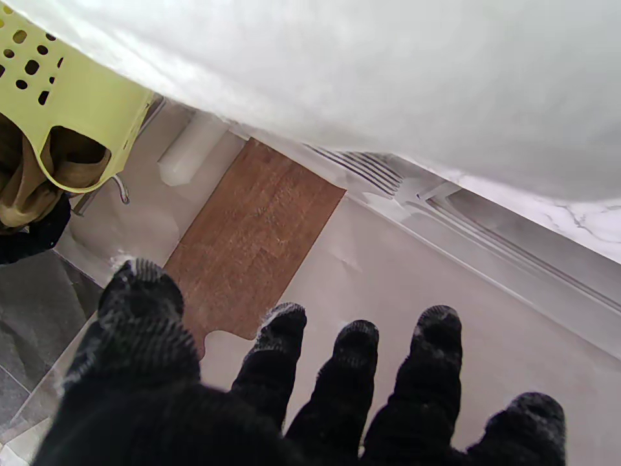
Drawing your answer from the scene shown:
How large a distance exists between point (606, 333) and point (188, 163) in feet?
1.928

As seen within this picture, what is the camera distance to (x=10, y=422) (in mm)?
465

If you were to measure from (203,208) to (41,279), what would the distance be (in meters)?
0.256

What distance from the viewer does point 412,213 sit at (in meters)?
0.462

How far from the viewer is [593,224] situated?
0.322 metres

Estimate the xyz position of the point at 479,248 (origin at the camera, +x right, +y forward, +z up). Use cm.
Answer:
(21.6, 45.3, -2.1)

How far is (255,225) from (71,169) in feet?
0.715

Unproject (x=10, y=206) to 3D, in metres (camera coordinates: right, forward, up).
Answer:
(-0.292, 0.341, 0.026)

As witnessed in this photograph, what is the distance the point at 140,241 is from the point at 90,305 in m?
0.112

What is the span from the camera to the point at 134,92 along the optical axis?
1.279ft

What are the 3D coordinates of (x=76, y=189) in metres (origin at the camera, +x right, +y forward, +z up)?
(-0.242, 0.364, 0.045)

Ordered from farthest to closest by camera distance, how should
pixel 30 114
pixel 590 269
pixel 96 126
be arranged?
pixel 590 269 → pixel 96 126 → pixel 30 114

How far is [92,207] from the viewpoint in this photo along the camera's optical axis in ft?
1.689

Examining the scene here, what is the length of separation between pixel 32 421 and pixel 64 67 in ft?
1.493

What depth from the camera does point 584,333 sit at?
43.3 cm

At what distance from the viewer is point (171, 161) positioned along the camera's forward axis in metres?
0.506

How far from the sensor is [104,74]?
357 mm

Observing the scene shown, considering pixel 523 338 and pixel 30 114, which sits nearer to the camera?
pixel 30 114

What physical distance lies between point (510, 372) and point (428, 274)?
0.157 metres

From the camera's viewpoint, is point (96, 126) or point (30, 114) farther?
point (96, 126)

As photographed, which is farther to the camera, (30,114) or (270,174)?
(270,174)

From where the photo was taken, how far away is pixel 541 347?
437 mm

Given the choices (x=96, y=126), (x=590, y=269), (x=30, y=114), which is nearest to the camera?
(x=30, y=114)
